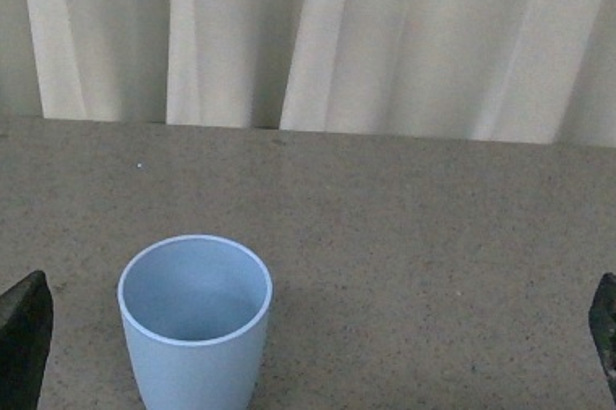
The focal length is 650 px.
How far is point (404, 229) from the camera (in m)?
0.551
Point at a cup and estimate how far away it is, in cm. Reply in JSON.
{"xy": [196, 292], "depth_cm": 38.6}
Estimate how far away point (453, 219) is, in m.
0.565
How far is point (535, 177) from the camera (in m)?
0.628
